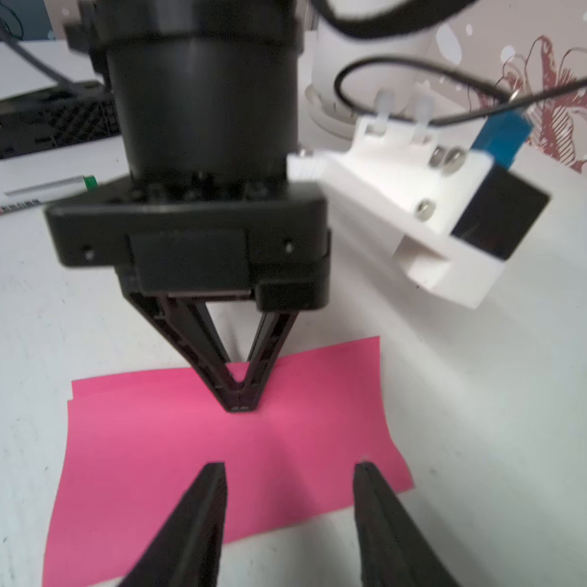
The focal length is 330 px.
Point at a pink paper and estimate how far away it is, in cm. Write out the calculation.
Position in the image: (149, 424)
Opposite edges: (59, 488), (383, 411)
Size in the image = √((383 - 59)² + (488 - 411)²) = 333 px
Physical size ≈ 14.9 cm
Depth = focal length · physical size / size in the image = 330 · 14.9 / 333 = 14.8 cm
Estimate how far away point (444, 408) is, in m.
0.179
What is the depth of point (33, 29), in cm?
43.7
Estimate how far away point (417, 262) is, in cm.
12.2
